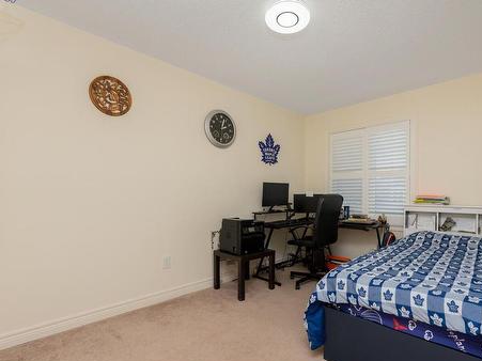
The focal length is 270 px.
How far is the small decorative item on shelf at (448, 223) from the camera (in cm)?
311.1
